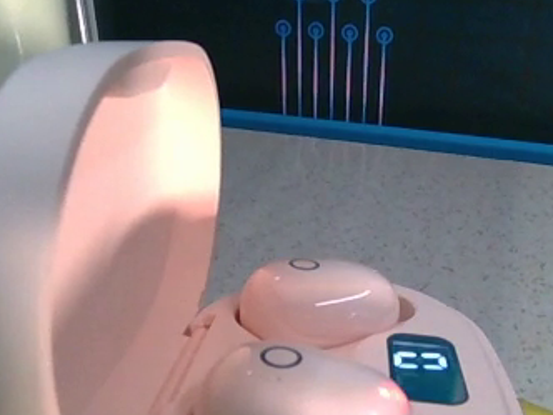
[INFO] range to the lid at x=77, y=250 (meters): 0.065
[INFO] real distance the spot at x=518, y=234 to the lid at x=77, y=250 (meters): 0.447
[INFO] foreground pick, the spot at x=443, y=404 vs the spot at x=393, y=239: spot at x=443, y=404
[INFO] the spot at x=438, y=200 camera range (meters): 0.520
[INFO] the spot at x=377, y=357 z-depth (meters): 0.076
